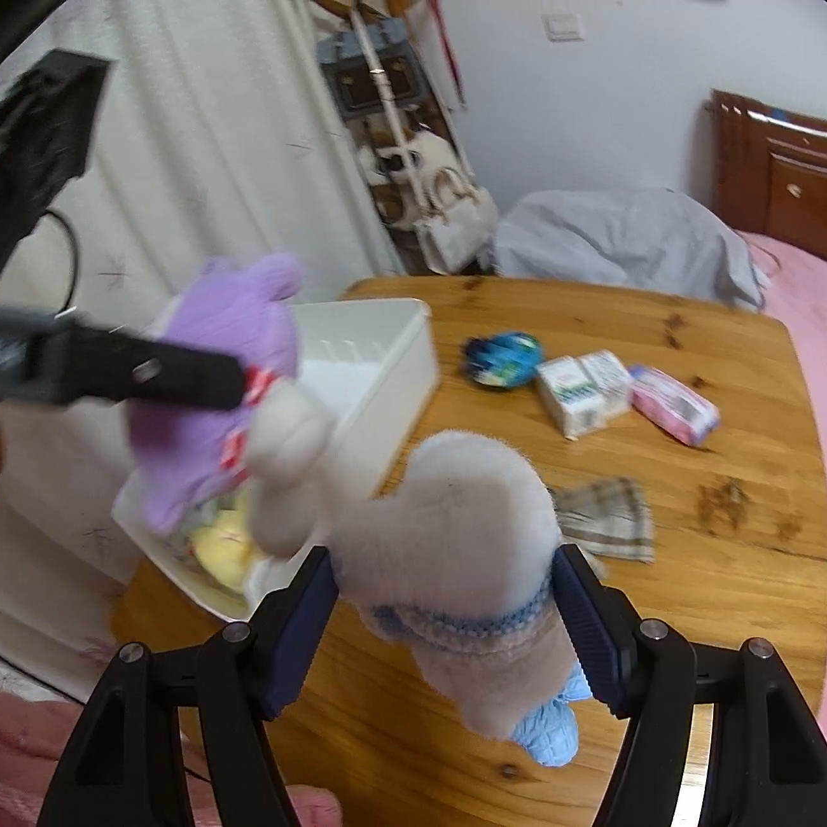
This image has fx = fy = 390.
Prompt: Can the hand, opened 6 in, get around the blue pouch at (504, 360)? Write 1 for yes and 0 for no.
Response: 1

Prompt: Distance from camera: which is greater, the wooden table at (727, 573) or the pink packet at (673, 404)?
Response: the pink packet

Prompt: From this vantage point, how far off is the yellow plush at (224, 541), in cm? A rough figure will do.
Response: about 26 cm

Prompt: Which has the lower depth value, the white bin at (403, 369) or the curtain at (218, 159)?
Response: the white bin

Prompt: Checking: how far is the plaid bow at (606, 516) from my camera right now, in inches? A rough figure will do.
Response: about 10 in

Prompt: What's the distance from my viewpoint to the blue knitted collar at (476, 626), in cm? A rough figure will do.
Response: about 10 cm

